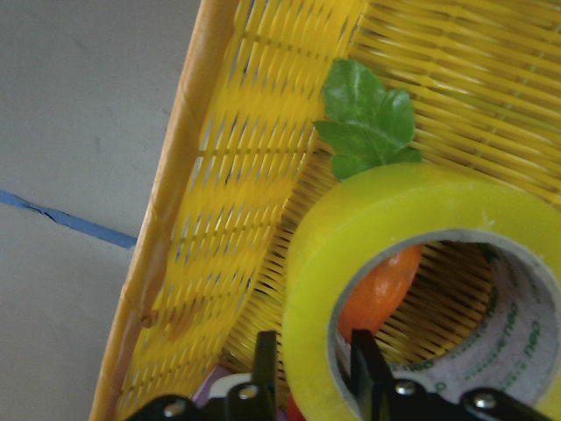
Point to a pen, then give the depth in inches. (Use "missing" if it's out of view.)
missing
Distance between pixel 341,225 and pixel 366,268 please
0.7 in
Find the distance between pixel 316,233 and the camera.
5.5 in
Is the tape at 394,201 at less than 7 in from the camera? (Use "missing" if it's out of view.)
yes
